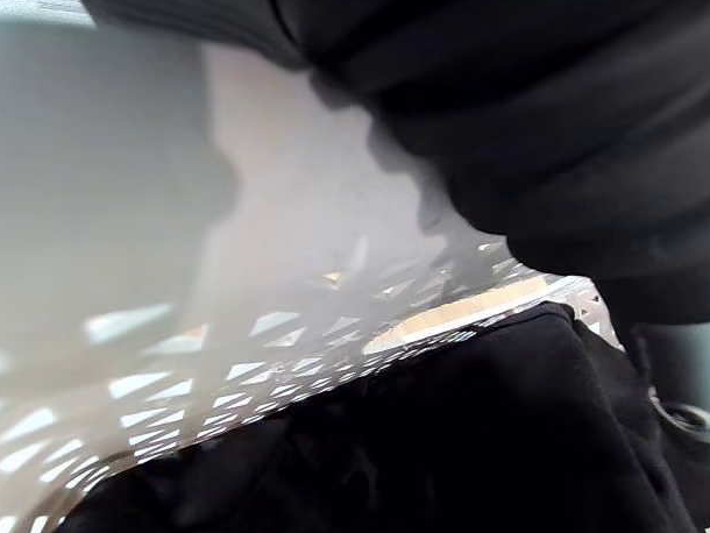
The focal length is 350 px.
- Tell me if the basket wall seen at (187, 335) is farther away than the spot at (20, 318).
- Yep.
- Going by depth from the camera, is the spot at (319, 326) the nearer one relative to the spot at (104, 362)?
- Nope.
- How much farther off is the spot at (476, 185) than the spot at (653, 33)?
- ~29 mm.
- What is the distance between the camera and the spot at (105, 439)?
- ~105 mm.
- Please report the distance between the lens and the spot at (350, 175).
- ~62 mm.
- What's the spatial distance between the spot at (104, 362) and the basket wall seen at (187, 335)?
- ~16 mm.
- Length of the straight line joining the spot at (20, 318) and the spot at (653, 33)?
- ~89 mm.
